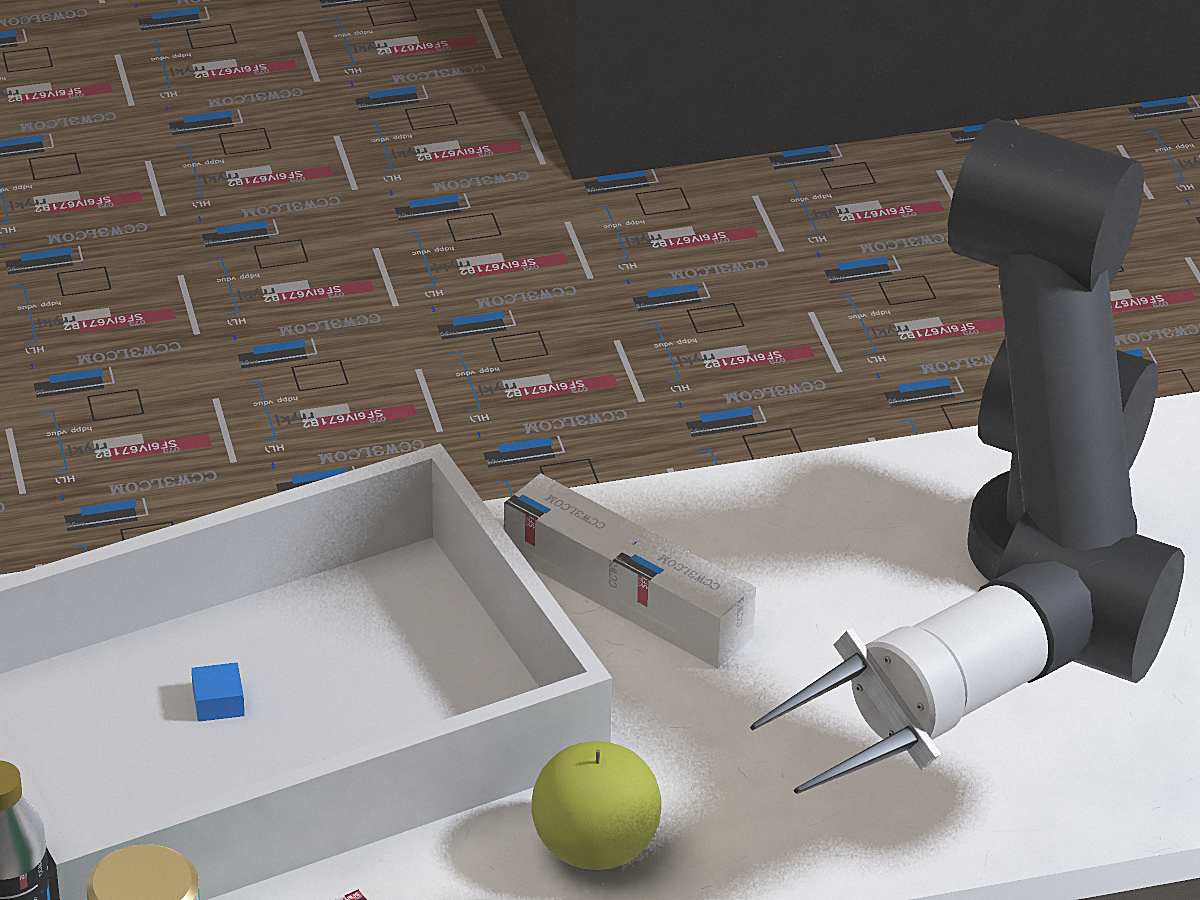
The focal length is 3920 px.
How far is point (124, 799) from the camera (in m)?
2.527
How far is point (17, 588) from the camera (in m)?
2.576
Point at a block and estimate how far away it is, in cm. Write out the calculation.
Pixel: (218, 691)
Endpoints: (214, 665), (221, 718)
Apparent size = sqrt((221 - 214)^2 + (718 - 665)^2) = 53 px
Actual size: about 3.6 cm
Distance = focal length * actual size / apparent size = 3920 * 3.6 / 53 = 266.3 cm
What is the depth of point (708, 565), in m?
2.644
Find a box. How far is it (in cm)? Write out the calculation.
Pixel: (631, 570)
Endpoints: (505, 502), (752, 636)
Apparent size = sqrt((752 - 505)^2 + (636 - 502)^2) = 281 px
Actual size: about 19.5 cm
Distance = focal length * actual size / apparent size = 3920 * 19.5 / 281 = 272.0 cm
